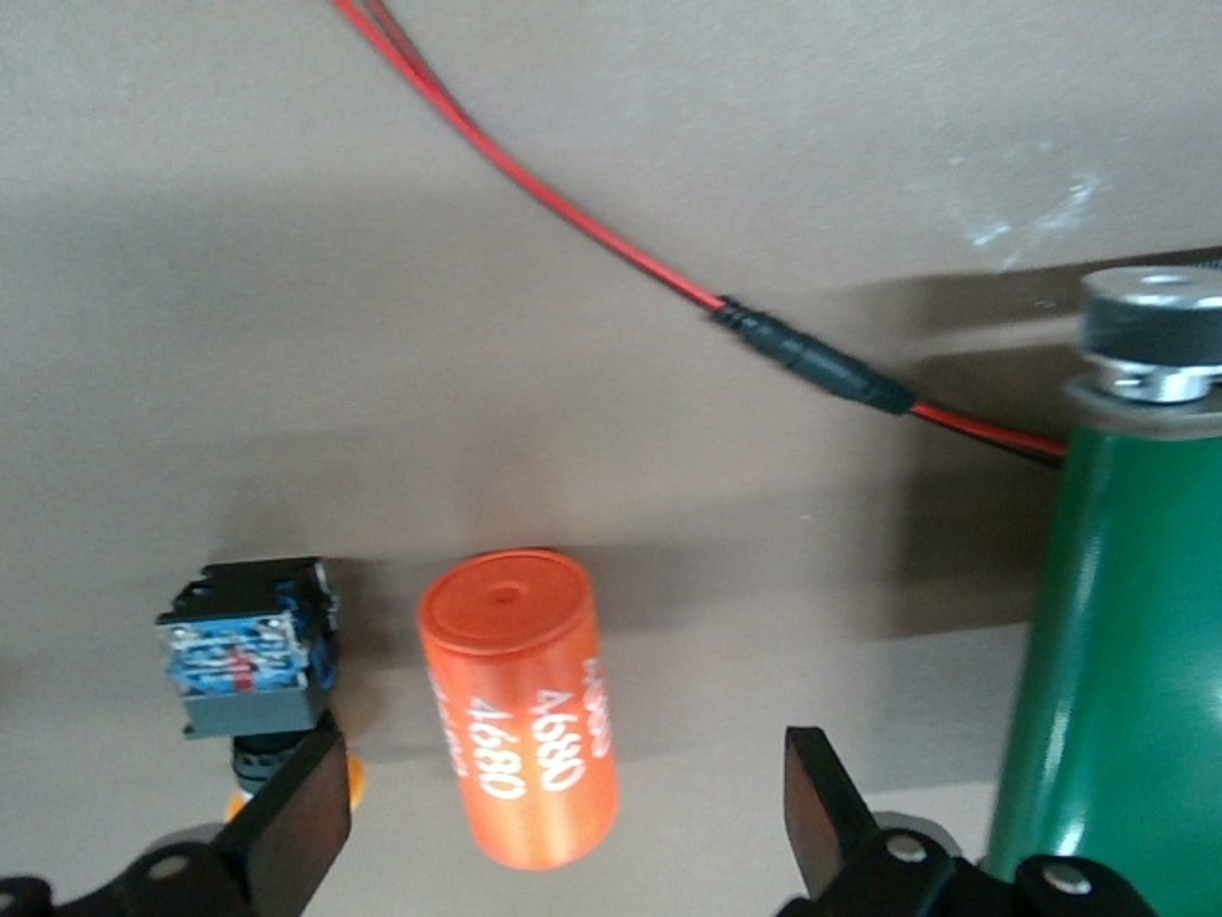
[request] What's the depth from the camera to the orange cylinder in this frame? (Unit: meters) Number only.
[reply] 0.188
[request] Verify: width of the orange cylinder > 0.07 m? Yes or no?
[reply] No
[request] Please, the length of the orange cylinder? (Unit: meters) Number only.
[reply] 0.090
